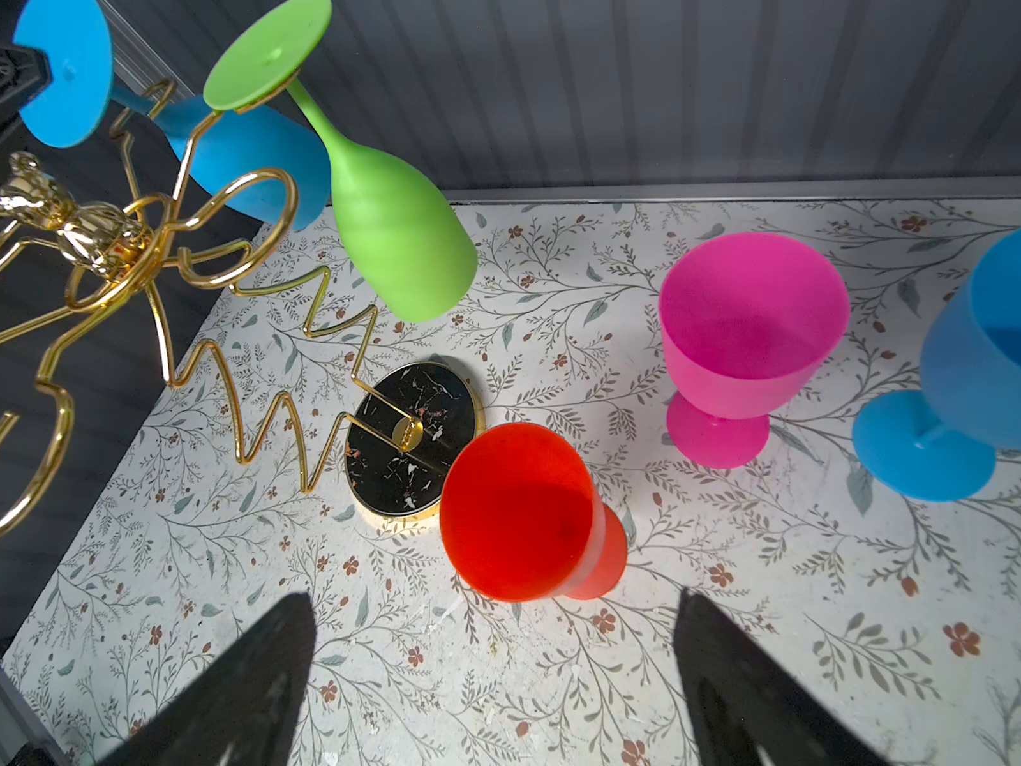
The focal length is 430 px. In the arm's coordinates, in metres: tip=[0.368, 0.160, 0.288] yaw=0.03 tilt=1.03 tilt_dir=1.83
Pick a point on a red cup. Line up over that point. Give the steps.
Red cup: pixel (515, 472)
Going straight down, the gripper lands at: (619, 631)
Error right in the image ≈ -0.040 m
Error up in the image ≈ 0.081 m
Image right, in the arm's axes = (cos(yaw), sin(yaw)) = (cos(0.03), sin(0.03)) = (1.000, 0.030)
Image up, in the arm's axes = (-sin(yaw), cos(yaw)) = (-0.030, 1.000)
Move = error right × image right + error up × image up = -0.040 × (1.000, 0.030) + 0.081 × (-0.030, 1.000) = (-0.042, 0.080) m
Target = tip + move = (0.368, 0.160) + (-0.042, 0.080) = (0.326, 0.240) m
Distance to move = √((-0.042)² + 0.080²) = 0.090 m
Lined up before moving (within 0.02 m)? 0.090 ≥ 0.02, so no
